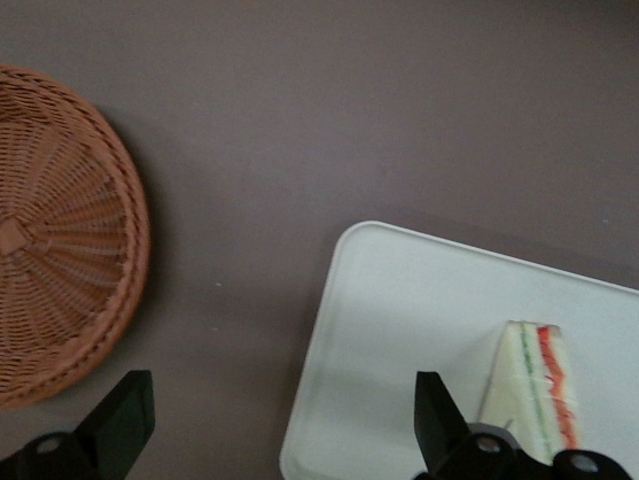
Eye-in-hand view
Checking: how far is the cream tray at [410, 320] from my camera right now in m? Approximately 0.417 metres
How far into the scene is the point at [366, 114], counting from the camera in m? Approximately 0.413 metres
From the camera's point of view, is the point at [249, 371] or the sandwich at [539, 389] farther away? The point at [249, 371]
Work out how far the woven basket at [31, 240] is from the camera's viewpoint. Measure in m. Approximately 0.408 metres
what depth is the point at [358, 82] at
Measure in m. Approximately 0.413 metres
